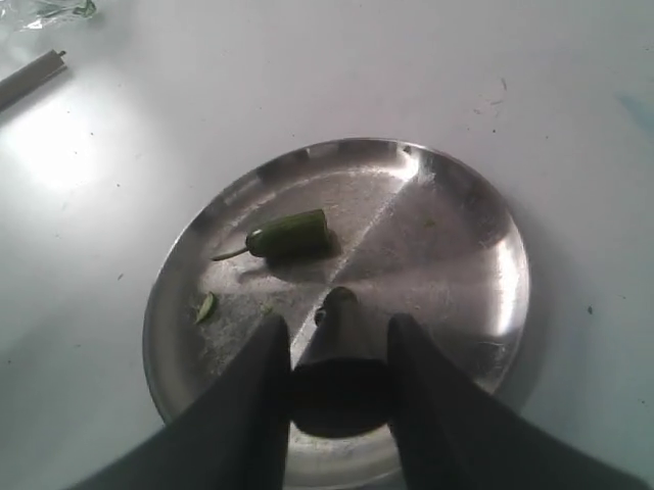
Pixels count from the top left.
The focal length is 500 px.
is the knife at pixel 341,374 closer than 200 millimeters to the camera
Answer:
yes
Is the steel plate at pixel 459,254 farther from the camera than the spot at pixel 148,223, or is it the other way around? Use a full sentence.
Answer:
Between the spot at pixel 148,223 and the steel plate at pixel 459,254, the one that lies farther from the camera is the spot at pixel 148,223.
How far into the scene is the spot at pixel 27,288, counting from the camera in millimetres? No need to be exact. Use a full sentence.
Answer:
The camera is separated from the spot at pixel 27,288 by 414 millimeters.
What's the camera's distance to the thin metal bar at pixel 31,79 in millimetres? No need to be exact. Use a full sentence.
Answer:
Seen from the camera, the thin metal bar at pixel 31,79 lies at a depth of 636 millimeters.
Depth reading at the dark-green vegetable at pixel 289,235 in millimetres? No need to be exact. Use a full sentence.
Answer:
The camera sees the dark-green vegetable at pixel 289,235 at a depth of 345 millimeters.
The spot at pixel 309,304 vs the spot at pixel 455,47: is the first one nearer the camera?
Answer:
yes
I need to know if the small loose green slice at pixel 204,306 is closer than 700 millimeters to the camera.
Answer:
yes
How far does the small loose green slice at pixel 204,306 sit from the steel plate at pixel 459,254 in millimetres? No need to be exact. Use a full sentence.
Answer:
The segment joining the steel plate at pixel 459,254 and the small loose green slice at pixel 204,306 has a length of 174 millimeters.
